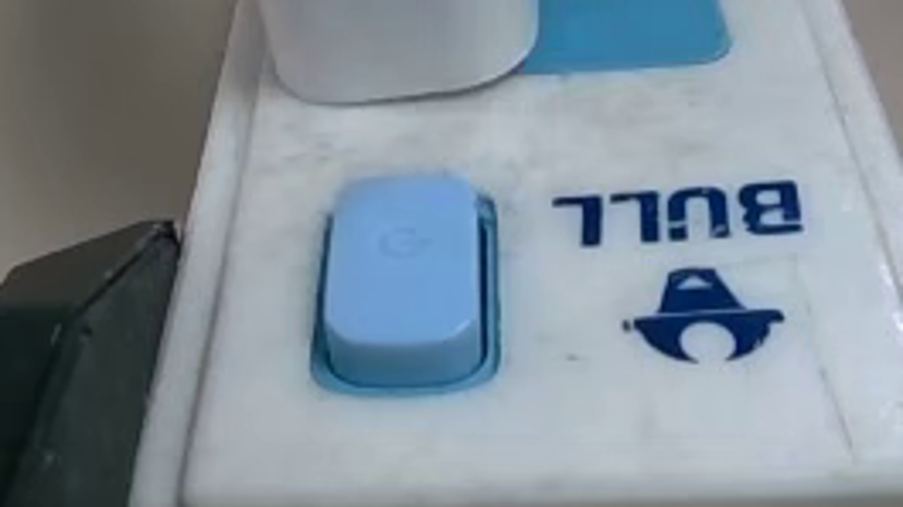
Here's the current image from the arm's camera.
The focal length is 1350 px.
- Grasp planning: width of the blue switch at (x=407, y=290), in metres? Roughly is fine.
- Around 0.01 m
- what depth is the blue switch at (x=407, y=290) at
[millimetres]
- Around 90 mm
